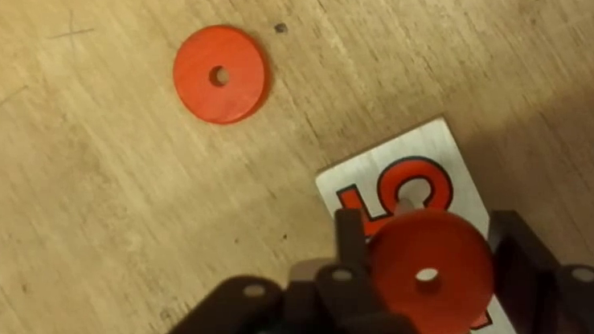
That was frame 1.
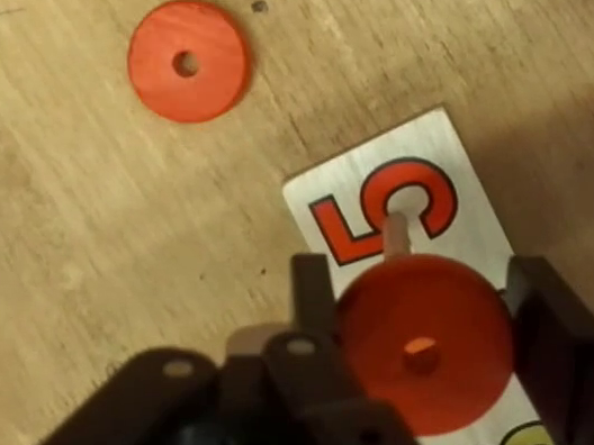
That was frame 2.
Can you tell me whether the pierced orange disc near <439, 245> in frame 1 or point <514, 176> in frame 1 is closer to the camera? The pierced orange disc near <439, 245> in frame 1 is closest.
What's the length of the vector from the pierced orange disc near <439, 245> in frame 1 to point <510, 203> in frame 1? Somewhere around 8.2 centimeters.
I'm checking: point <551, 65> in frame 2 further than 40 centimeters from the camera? no
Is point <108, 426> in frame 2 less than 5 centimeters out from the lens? no
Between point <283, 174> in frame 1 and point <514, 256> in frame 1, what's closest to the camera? It's point <514, 256> in frame 1.
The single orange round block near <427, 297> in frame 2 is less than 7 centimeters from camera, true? no
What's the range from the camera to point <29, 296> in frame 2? I'd estimate 27.6 centimeters.
